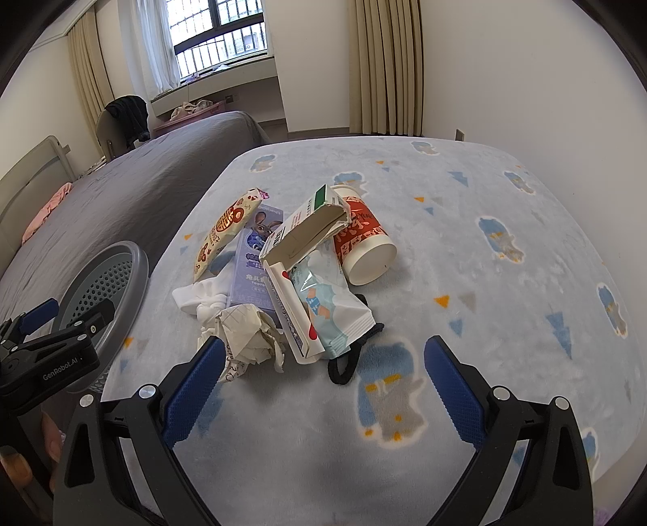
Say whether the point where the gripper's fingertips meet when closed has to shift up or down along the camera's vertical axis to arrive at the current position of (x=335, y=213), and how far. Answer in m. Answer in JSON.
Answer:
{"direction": "up", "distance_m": 0.082}

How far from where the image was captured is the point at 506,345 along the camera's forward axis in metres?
0.175

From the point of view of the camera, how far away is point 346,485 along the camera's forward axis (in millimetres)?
127

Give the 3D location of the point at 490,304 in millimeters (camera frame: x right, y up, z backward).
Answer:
(162, -28, -205)

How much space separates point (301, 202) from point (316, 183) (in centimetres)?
6.0

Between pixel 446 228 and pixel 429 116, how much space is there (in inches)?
61.73

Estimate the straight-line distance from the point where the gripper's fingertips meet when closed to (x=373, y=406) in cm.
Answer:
7.8

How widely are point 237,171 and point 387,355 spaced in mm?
453

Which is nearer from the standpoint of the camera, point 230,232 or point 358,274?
point 358,274

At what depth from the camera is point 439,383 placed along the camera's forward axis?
3.55 inches

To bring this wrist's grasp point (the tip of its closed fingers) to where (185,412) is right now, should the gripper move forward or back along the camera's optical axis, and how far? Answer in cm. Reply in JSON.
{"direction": "back", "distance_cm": 6.3}

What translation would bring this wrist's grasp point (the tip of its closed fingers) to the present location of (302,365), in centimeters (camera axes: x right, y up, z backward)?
(-2.0, -3.6, -6.4)

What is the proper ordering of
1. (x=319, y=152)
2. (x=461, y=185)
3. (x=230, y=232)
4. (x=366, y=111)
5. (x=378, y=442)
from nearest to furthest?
(x=378, y=442), (x=230, y=232), (x=461, y=185), (x=319, y=152), (x=366, y=111)

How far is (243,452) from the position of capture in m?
0.147

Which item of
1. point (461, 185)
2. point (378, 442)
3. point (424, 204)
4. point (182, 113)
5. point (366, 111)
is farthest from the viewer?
point (182, 113)

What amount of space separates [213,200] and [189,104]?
224.4cm

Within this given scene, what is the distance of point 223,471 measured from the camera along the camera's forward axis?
134 mm

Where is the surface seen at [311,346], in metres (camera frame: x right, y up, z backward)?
(-0.009, -0.046, -0.158)

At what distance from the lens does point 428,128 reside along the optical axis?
1392 mm

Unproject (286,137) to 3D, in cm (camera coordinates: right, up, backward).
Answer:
(-32.9, 116.2, -183.7)

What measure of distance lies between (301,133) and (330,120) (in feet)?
0.898

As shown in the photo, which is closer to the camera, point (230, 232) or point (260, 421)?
point (260, 421)

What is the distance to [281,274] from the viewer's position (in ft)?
0.633

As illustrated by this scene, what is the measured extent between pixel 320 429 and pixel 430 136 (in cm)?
178.2

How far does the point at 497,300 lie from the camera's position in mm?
206

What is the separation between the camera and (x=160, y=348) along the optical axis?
0.688 ft
